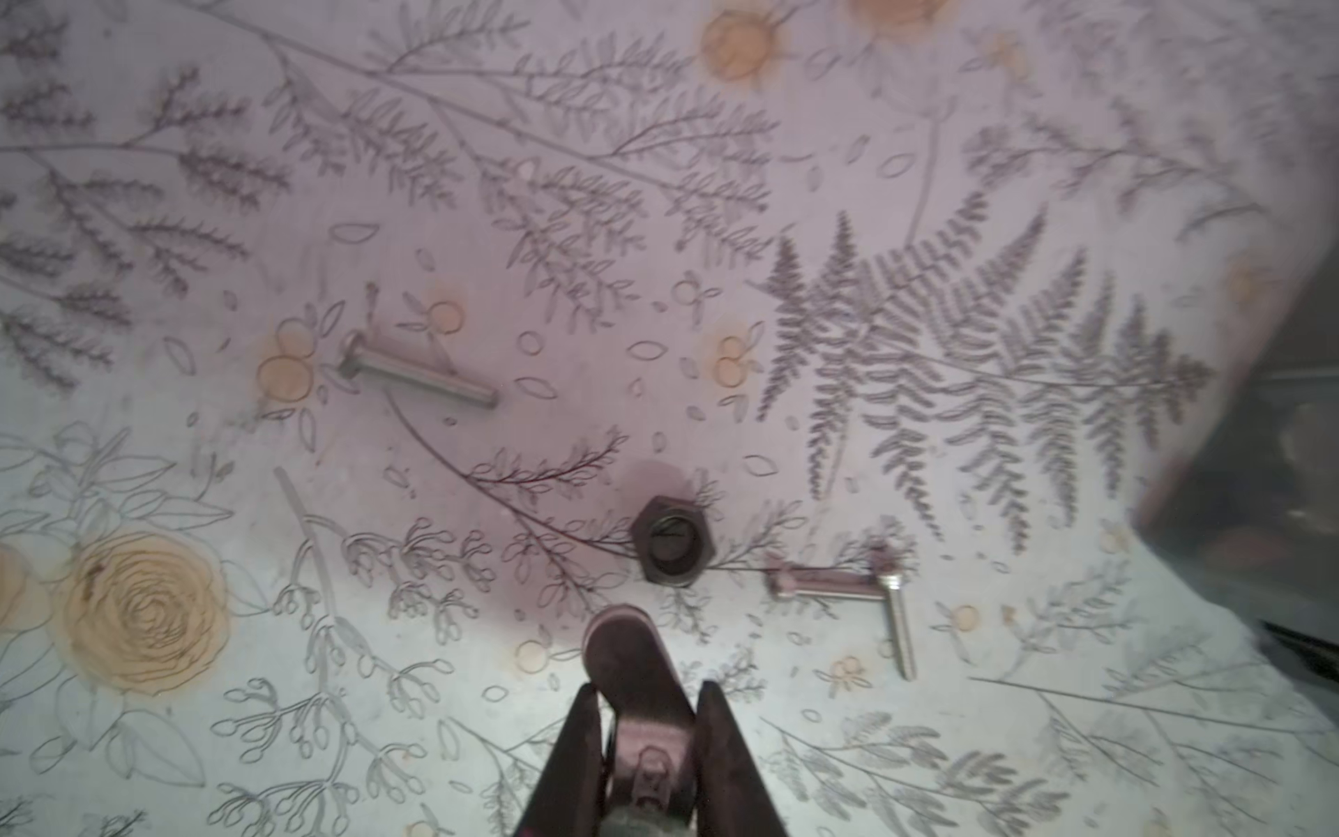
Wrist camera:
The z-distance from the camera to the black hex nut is 12.8 cm.
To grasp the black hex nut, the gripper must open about 2.0 cm.
